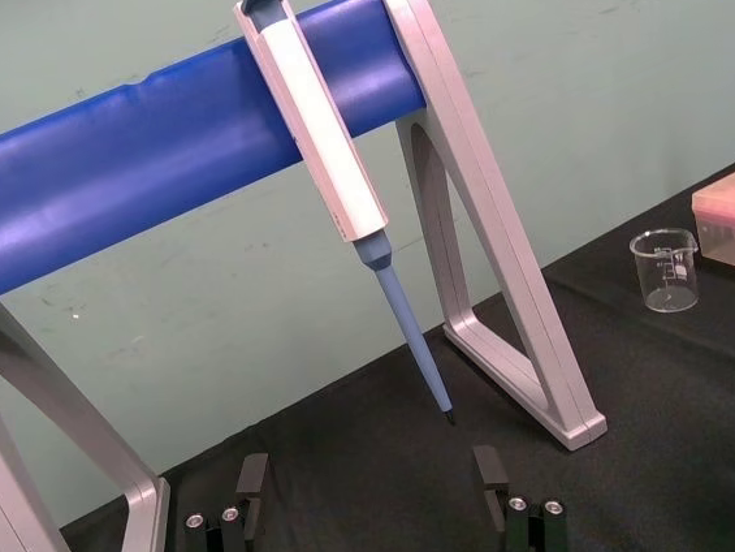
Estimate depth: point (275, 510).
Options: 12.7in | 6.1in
12.7in
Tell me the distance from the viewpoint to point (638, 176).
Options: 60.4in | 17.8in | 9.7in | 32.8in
32.8in
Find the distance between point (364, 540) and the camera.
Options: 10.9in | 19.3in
10.9in
